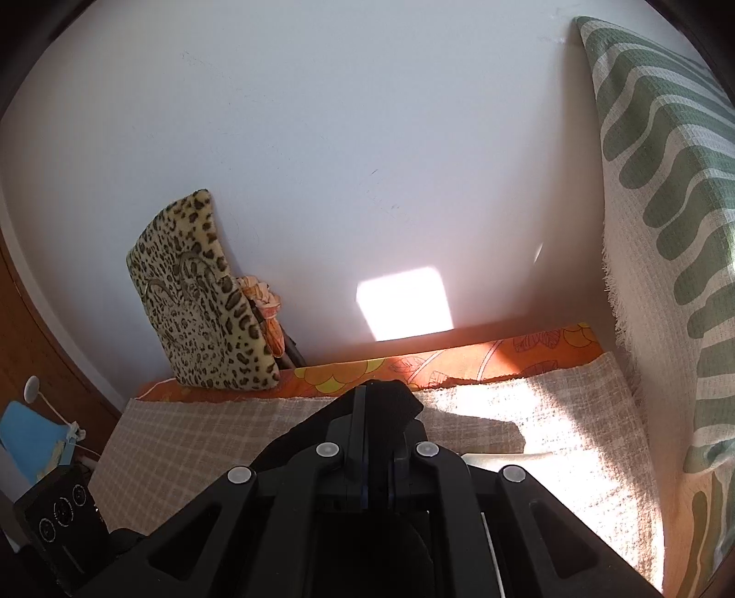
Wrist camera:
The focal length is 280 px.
Point to a leopard-print cushion.
Answer:
[201, 299]
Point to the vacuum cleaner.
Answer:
I don't see any vacuum cleaner in this image.
Point to the orange floral sheet.
Answer:
[459, 359]
What's the range from the camera to the surface at [271, 138], in cm? Roughly is fine. Reply in plain English.
Answer:
Looks like 32cm.
